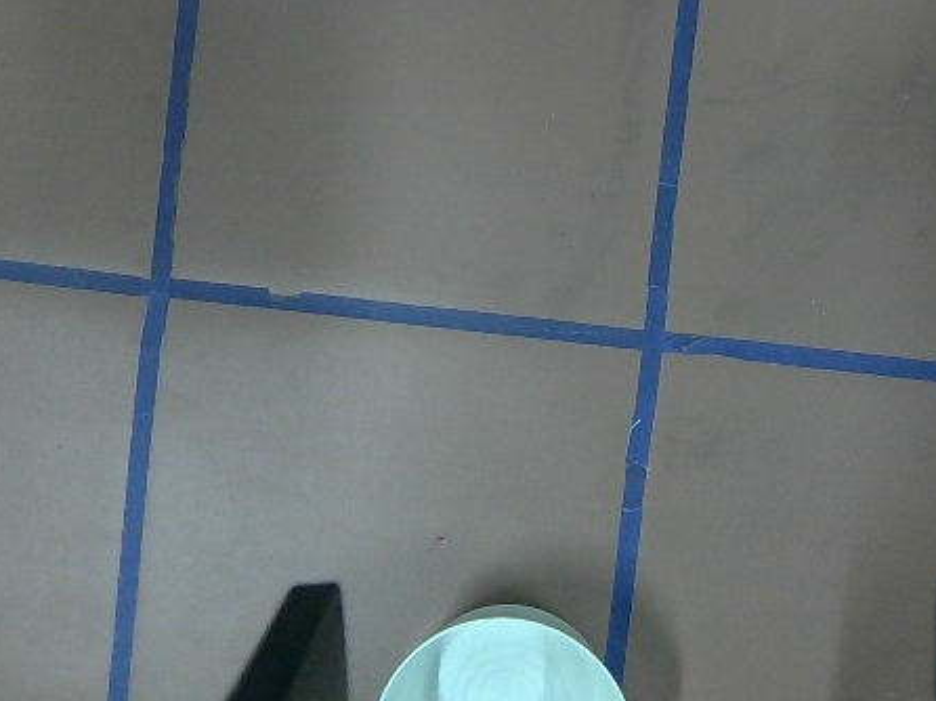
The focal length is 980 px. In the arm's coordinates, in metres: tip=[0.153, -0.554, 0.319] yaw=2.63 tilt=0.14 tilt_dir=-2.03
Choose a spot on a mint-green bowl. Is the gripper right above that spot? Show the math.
Mint-green bowl: pixel (502, 691)
Going straight down, the gripper lands at: (598, 390)
Error right in the image ≈ -0.051 m
Error up in the image ≈ -0.148 m
Image right, in the arm's axes = (cos(yaw), sin(yaw)) = (cos(2.63), sin(2.63)) = (-0.872, 0.490)
Image up, in the arm's axes = (-sin(yaw), cos(yaw)) = (-0.490, -0.872)
Move = error right × image right + error up × image up = -0.051 × (-0.872, 0.490) + (-0.148) × (-0.490, -0.872) = (0.117, 0.104) m
Target = tip + move = (0.153, -0.554) + (0.117, 0.104) = (0.270, -0.450) m
Distance to move = √(0.117² + 0.104²) = 0.157 m
Lined up (within 0.02 m)? 0.157 ≥ 0.02, so no
